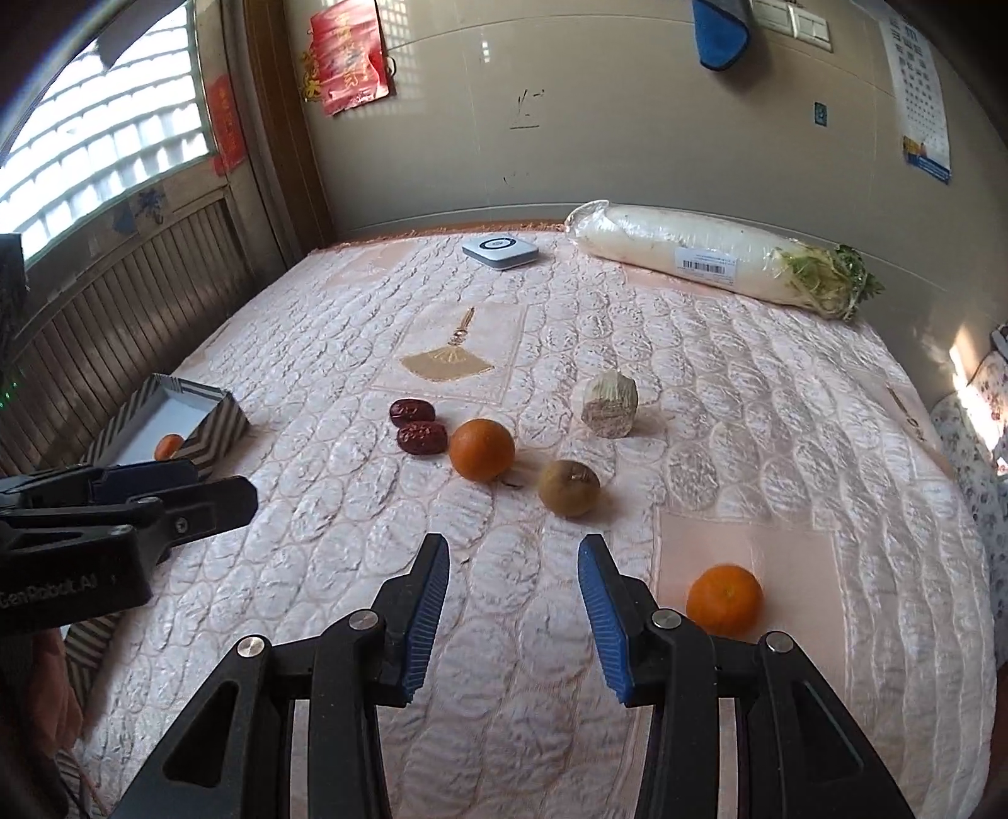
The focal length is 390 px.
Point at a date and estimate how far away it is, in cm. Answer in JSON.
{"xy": [404, 411], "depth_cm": 22.5}
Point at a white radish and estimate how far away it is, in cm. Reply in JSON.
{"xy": [736, 257], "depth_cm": 27.7}
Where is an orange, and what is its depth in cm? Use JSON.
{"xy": [726, 595], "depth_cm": 12.0}
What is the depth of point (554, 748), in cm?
11.1
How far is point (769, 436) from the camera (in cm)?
19.5
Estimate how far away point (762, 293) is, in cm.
28.9
